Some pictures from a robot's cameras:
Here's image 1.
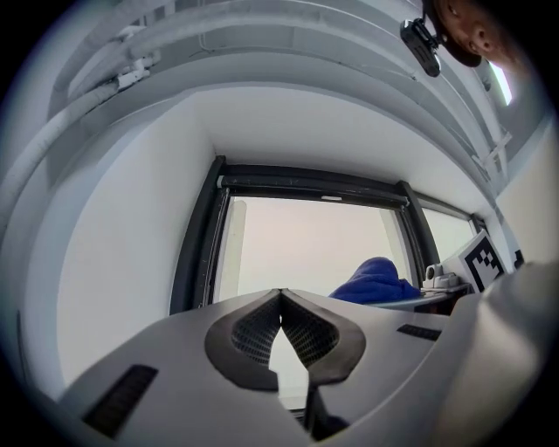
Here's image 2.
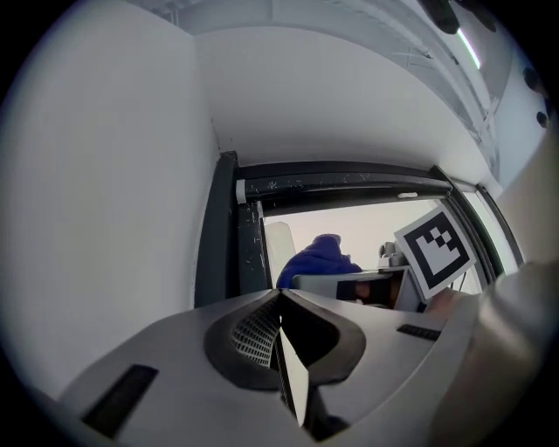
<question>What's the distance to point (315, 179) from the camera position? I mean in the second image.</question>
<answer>The depth of point (315, 179) is 22.0cm.</answer>
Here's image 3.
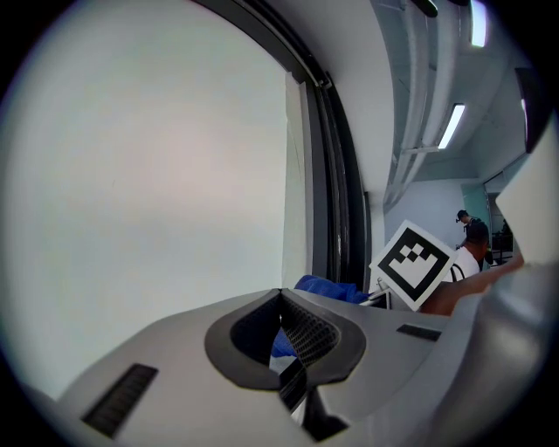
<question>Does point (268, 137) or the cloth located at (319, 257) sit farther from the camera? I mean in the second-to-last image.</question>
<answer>Of point (268, 137) and the cloth located at (319, 257), the one farther from the camera is point (268, 137).</answer>
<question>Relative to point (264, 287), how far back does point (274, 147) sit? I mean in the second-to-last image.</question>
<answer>Depth-wise, point (274, 147) exceeds point (264, 287) by 13.3cm.</answer>
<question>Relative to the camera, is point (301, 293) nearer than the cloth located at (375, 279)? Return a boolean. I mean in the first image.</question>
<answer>True</answer>
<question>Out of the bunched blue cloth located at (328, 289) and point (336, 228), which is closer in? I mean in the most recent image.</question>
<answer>Of the bunched blue cloth located at (328, 289) and point (336, 228), nearest the camera position is the bunched blue cloth located at (328, 289).</answer>
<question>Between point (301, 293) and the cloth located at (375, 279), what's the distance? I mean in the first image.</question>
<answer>From point (301, 293) to the cloth located at (375, 279) it is 9.4cm.</answer>
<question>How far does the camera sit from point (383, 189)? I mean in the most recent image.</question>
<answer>The estimated depth of point (383, 189) from the camera is 140.8cm.</answer>
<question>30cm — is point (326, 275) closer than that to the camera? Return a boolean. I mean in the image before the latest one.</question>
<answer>True</answer>
